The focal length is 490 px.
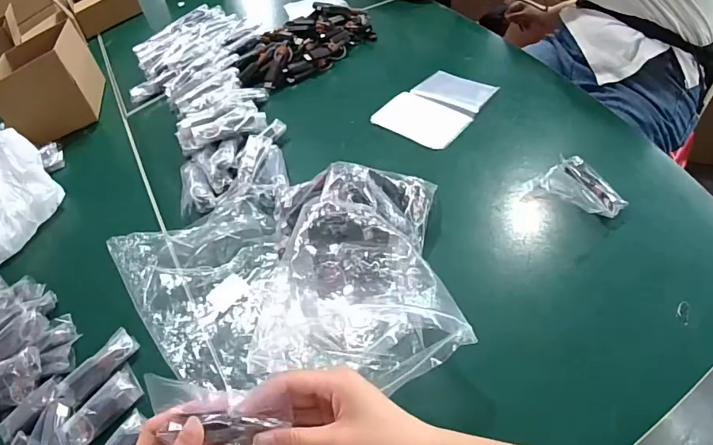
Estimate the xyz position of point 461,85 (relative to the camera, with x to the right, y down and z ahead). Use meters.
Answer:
(0.145, -0.191, 0.646)

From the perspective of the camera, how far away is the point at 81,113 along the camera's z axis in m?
0.721

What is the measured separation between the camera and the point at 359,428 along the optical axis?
0.293m

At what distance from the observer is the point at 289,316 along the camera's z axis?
1.492 ft

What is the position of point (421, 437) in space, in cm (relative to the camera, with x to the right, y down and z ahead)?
(4.4, 13.7, 29.0)

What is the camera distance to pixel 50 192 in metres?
0.591

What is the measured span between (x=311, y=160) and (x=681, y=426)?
1.105 meters

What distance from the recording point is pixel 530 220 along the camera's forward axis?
1.611 ft

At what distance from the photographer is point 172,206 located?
586 millimetres

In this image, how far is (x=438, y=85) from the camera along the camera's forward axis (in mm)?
657

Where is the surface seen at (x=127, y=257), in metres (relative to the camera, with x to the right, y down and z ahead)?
(-0.242, 0.031, 0.476)

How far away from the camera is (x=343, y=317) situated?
0.442 m

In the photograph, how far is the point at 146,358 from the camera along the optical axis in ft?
1.457
